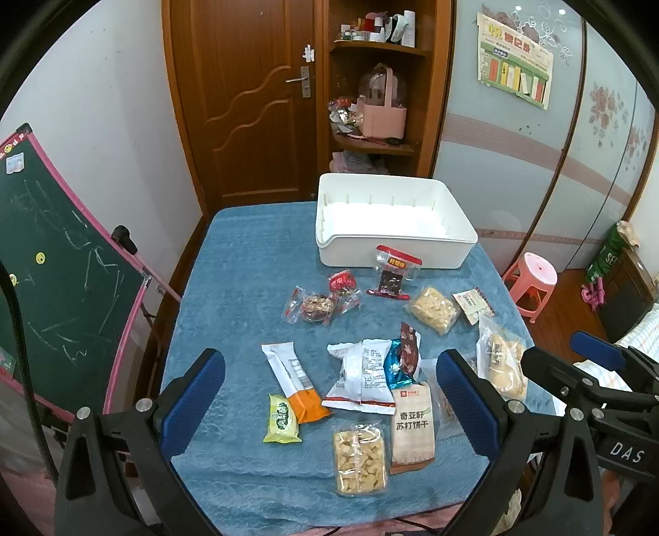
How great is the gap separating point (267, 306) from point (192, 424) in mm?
364

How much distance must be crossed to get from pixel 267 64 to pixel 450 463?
64.85 inches

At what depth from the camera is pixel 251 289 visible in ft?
1.492

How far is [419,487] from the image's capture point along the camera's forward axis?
232mm

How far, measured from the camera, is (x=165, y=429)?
0.184ft

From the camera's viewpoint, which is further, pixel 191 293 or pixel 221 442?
pixel 191 293

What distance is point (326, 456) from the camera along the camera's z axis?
10.69 inches

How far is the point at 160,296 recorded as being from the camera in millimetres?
1142

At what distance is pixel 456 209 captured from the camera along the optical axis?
1.651ft

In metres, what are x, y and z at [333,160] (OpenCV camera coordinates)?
(0.033, -0.660, 1.299)

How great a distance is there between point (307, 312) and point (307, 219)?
27.3 cm

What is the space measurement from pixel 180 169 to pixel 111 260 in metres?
1.023

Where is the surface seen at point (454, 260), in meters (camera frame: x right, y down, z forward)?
(0.253, -0.039, 0.461)

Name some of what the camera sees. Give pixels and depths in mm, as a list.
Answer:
- desk (230, 288): 456 mm
- white bin (357, 250): 448 mm

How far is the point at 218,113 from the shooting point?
114.9cm

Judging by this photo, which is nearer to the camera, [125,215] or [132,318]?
[132,318]

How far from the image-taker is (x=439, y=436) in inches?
10.88

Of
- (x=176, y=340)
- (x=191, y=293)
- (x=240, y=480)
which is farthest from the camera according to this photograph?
(x=191, y=293)
